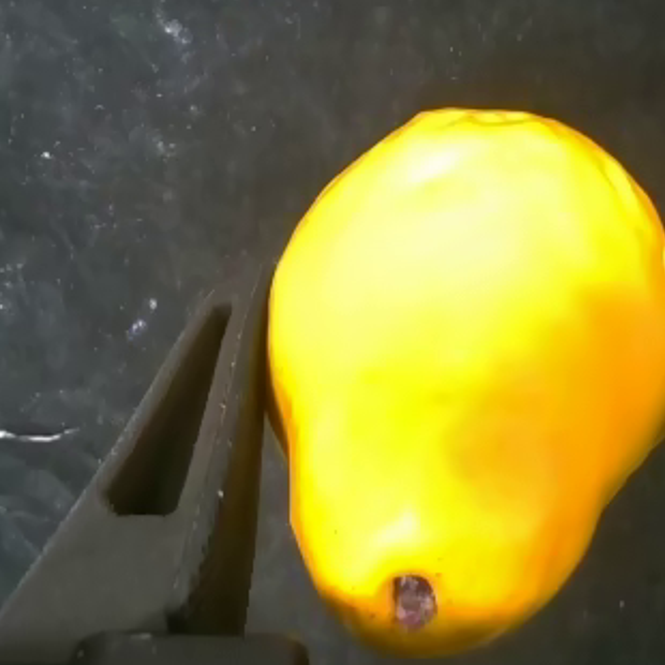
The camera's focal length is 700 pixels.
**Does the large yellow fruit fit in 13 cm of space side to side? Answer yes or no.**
yes

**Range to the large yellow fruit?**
8.5 cm

